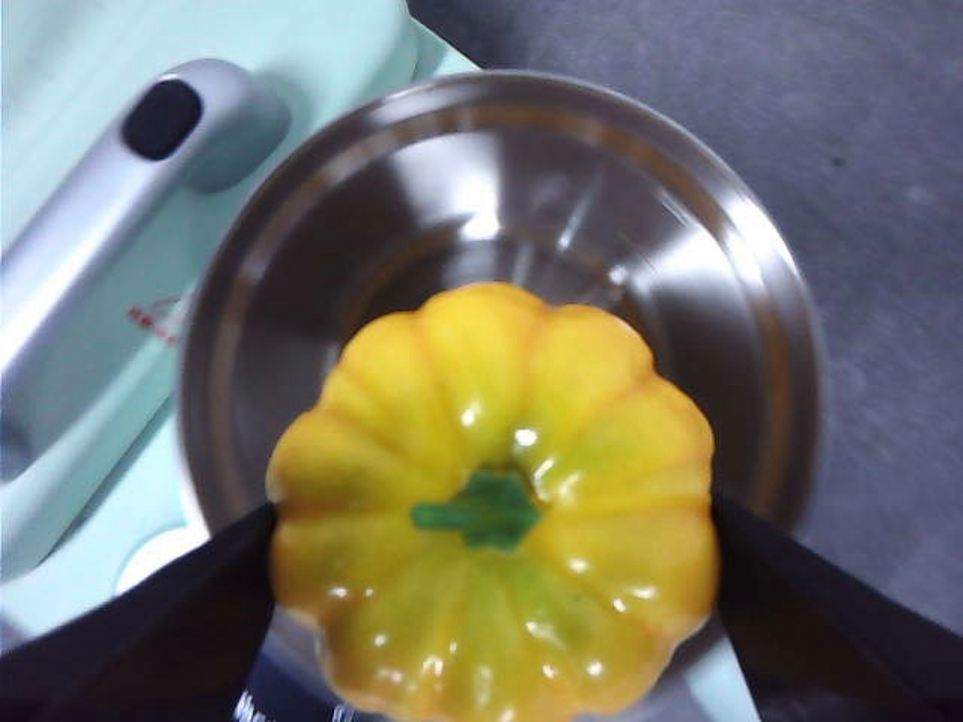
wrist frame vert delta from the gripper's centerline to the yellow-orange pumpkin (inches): up by 0.7
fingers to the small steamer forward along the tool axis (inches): 3.7
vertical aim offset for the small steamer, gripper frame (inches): up by 0.9
